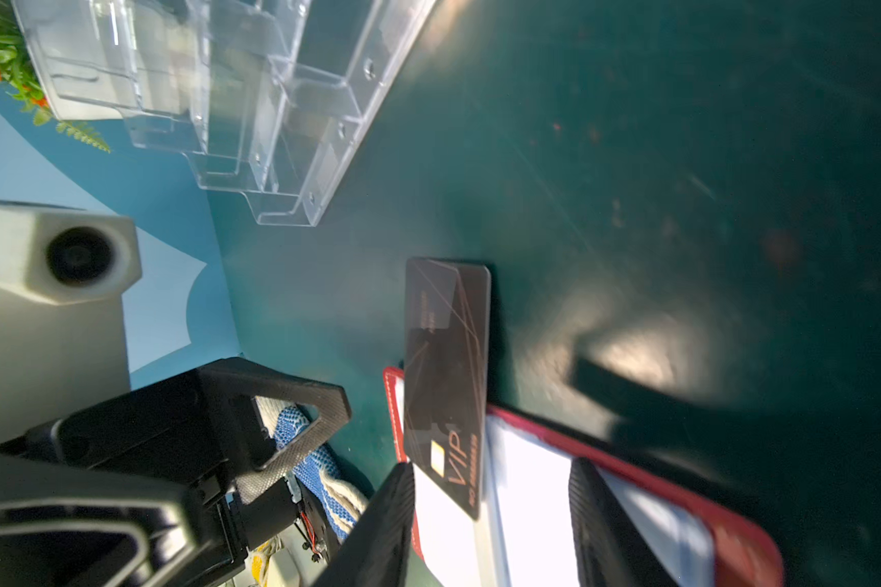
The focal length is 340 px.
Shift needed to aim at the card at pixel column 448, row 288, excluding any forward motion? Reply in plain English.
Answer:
You point straight at the card at pixel column 448, row 288 after moving 1.7 centimeters left and 3.3 centimeters up.
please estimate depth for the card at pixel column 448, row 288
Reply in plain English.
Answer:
From where the picture was taken, the card at pixel column 448, row 288 is about 12.7 centimeters away.
